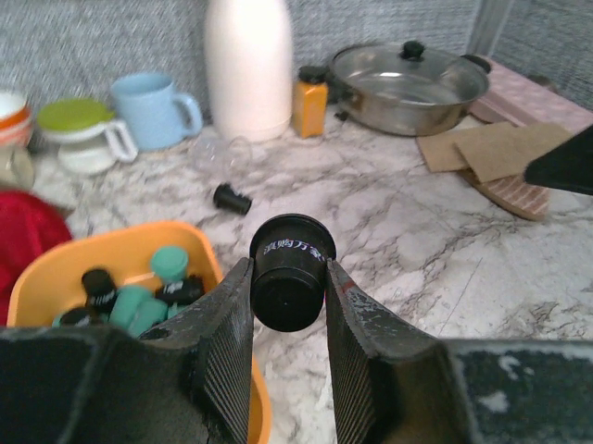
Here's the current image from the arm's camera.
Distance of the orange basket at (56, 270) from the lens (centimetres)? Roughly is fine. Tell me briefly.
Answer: 33 cm from the camera.
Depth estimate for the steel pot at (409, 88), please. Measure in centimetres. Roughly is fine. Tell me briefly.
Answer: Roughly 68 cm from the viewpoint.
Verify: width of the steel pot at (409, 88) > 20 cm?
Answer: no
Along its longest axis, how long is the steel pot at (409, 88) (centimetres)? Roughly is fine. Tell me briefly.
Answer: Best guess, 25 cm.
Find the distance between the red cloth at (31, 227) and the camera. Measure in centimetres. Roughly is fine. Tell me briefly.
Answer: The depth is 40 cm.
